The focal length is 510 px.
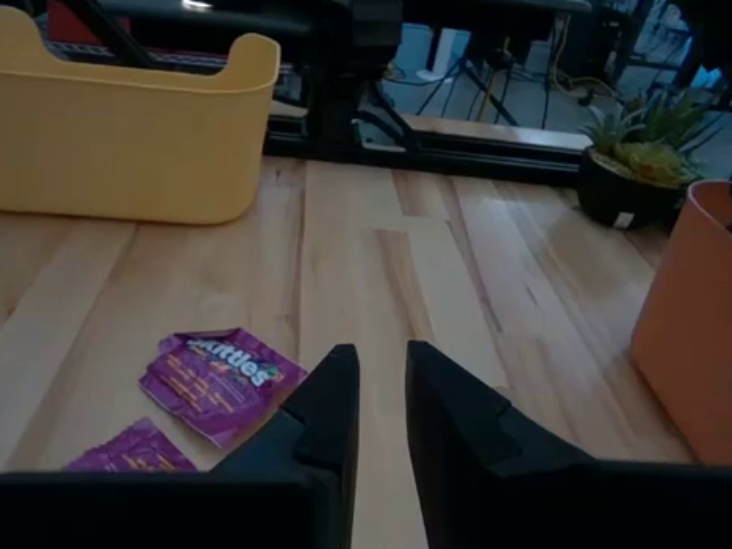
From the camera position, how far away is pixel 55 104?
0.319 m

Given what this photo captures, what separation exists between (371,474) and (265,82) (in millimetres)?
332

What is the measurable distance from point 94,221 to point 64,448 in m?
0.216

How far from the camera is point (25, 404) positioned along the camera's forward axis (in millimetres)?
252

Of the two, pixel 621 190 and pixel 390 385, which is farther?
pixel 621 190

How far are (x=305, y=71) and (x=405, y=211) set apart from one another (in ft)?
0.615

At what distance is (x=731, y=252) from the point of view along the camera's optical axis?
0.278m

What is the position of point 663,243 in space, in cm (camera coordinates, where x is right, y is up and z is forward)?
(29.2, 3.1, 52.6)

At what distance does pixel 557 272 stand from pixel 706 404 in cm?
17.1

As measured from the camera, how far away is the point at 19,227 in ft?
1.214

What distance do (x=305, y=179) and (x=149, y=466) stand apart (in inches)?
13.42

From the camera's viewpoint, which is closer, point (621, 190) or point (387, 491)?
point (387, 491)

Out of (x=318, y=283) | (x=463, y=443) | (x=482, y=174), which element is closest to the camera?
(x=463, y=443)

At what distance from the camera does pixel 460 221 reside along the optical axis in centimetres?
49.6

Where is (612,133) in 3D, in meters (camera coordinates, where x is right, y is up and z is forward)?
(0.238, 0.137, 0.515)

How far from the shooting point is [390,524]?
0.240m

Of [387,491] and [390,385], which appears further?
[390,385]

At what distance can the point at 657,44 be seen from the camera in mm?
4130

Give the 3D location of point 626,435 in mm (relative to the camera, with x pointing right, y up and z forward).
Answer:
(153, -95, 313)

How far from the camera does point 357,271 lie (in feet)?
1.316

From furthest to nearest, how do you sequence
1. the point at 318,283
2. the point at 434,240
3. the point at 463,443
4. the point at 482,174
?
the point at 482,174, the point at 434,240, the point at 318,283, the point at 463,443

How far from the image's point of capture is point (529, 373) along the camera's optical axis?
342 millimetres

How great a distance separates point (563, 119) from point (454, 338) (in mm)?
3382
